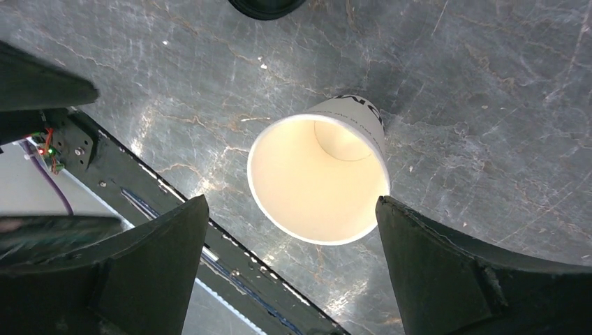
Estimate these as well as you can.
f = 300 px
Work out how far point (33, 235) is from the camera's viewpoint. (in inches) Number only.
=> 4.1
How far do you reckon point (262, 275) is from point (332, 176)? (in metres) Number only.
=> 0.216
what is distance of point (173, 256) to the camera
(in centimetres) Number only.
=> 10.6
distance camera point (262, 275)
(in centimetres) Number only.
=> 40.8
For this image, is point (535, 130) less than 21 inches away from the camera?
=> Yes
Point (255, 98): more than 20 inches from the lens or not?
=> No
